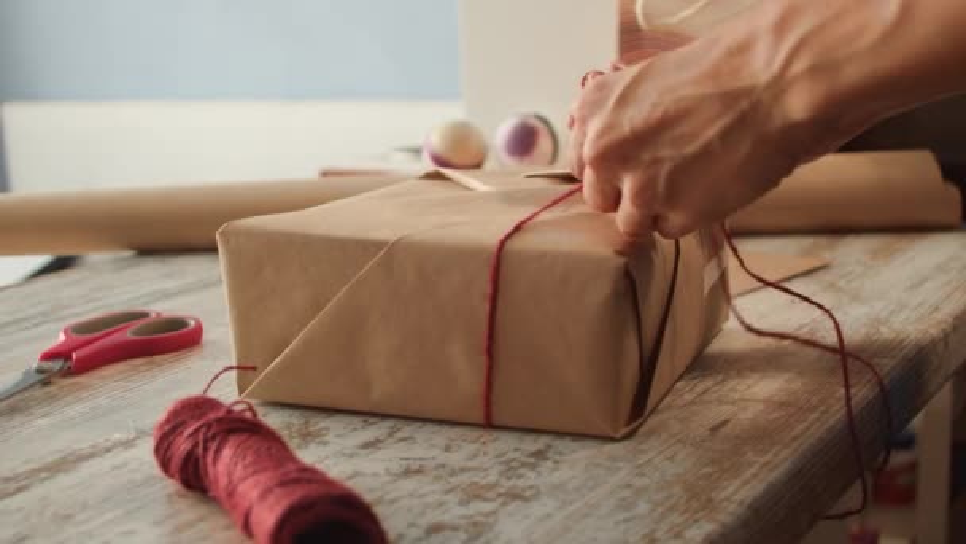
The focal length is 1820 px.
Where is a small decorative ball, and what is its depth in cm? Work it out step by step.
Pixel: (455, 145)
Opposite edges: (423, 147), (485, 145)
Size in the image = √((485 - 423)² + (147 - 145)²) = 62 px
True size ≈ 5.9 cm
Depth = focal length · true size / size in the image = 1820 · 5.9 / 62 = 173.2 cm
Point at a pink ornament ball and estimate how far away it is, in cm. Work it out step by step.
Pixel: (526, 140)
Opposite edges: (496, 140), (558, 143)
Size in the image = √((558 - 496)² + (143 - 140)²) = 62 px
True size ≈ 5.8 cm
Depth = focal length · true size / size in the image = 1820 · 5.8 / 62 = 170.3 cm
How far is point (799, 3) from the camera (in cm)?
100.5
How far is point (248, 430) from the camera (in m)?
0.980
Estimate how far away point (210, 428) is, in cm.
98.5
